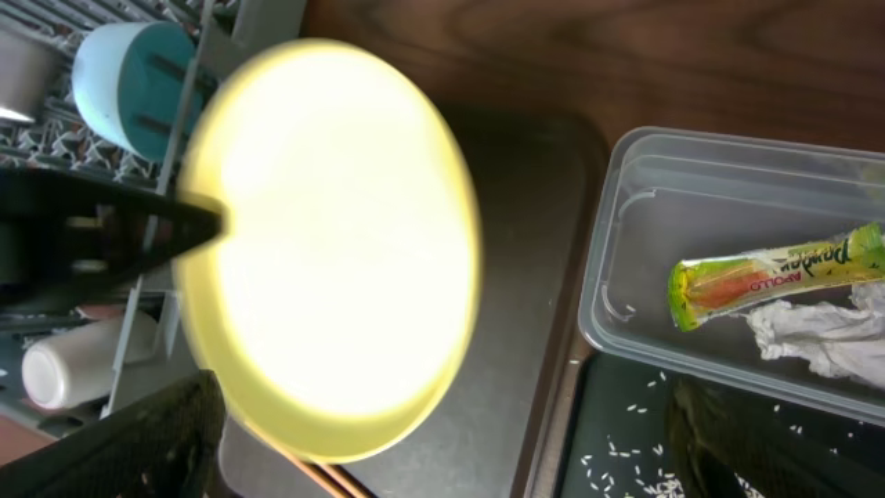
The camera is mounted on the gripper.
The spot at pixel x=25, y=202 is 24.3 centimetres above the tabletop.
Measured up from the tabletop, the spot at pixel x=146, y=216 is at 19.6 centimetres.
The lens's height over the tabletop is 37.4 centimetres.
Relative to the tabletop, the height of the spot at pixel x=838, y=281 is 2.9 centimetres.
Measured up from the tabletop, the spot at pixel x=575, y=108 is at 0.0 centimetres.
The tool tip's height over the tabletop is 27.9 centimetres.
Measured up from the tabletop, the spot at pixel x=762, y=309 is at 2.9 centimetres.
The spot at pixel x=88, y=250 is 21.6 centimetres above the tabletop.
